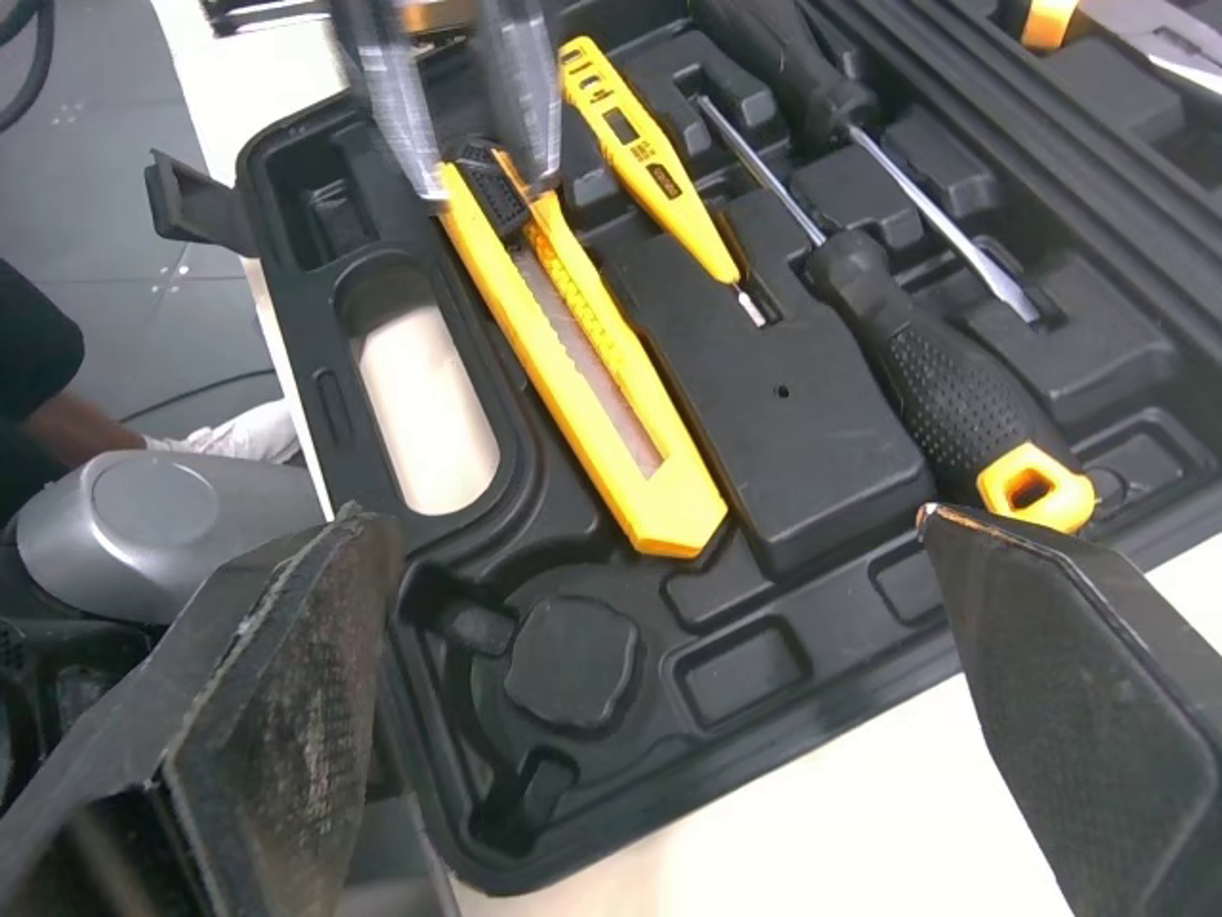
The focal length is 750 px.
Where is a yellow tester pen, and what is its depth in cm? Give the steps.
Position in the image: (640, 144)
Endpoints: (623, 185), (672, 148)
Apparent size = √((672 − 623)² + (185 − 148)²) = 61 px
Physical size ≈ 1.7 cm
Depth = focal length × physical size / apparent size = 750 × 1.7 / 61 = 20.9 cm
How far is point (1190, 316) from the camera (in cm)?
15.5
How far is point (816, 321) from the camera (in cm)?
17.7
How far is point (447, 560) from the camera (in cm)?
16.0
